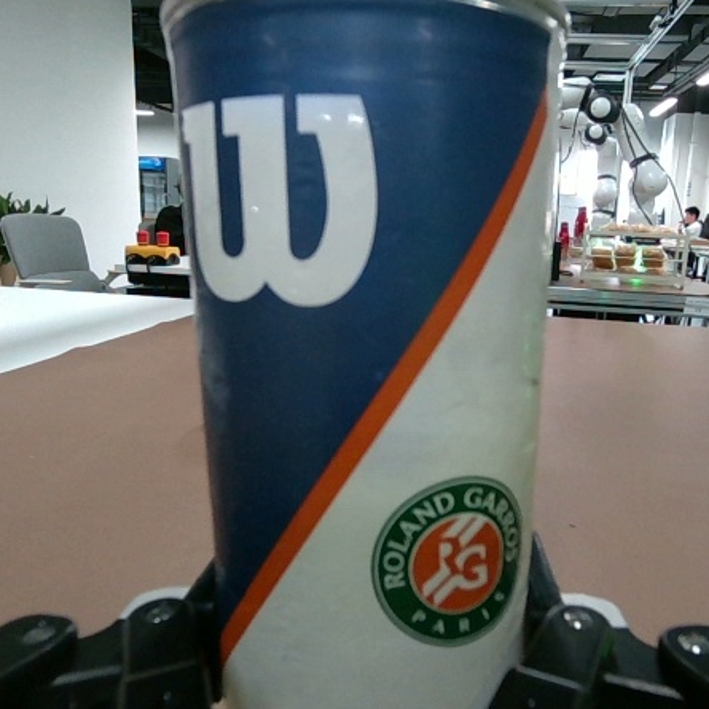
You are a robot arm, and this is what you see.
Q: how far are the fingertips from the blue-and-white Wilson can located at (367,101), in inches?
4.9 inches.

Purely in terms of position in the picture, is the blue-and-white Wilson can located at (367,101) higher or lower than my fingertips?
Higher.

